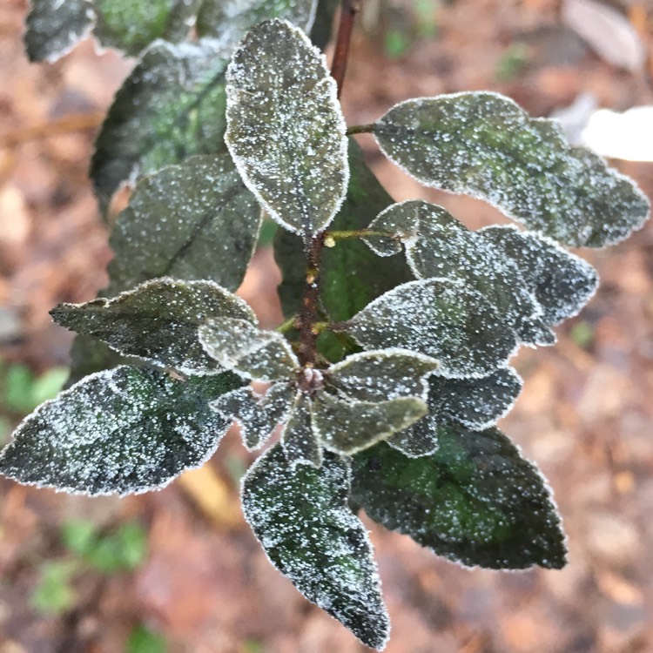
[request] Can you estimate how wide the green leaf located at (465,500) actually is? Reply in plain English.
[reply] The green leaf located at (465,500) has a width of 2.9 cm.
